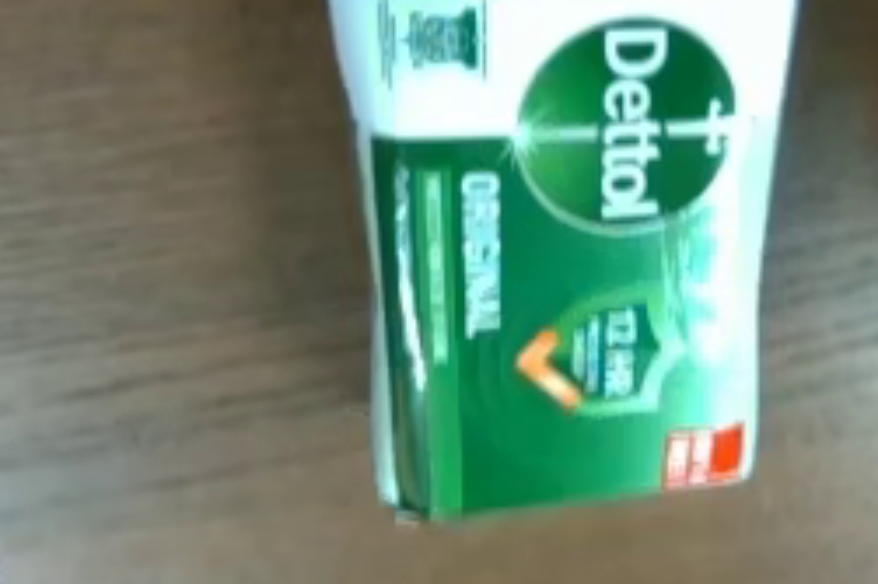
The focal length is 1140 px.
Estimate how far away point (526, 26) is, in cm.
13.2
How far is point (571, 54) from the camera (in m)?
0.134
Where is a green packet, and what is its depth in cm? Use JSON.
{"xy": [557, 22], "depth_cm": 13.2}
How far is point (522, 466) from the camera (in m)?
0.162
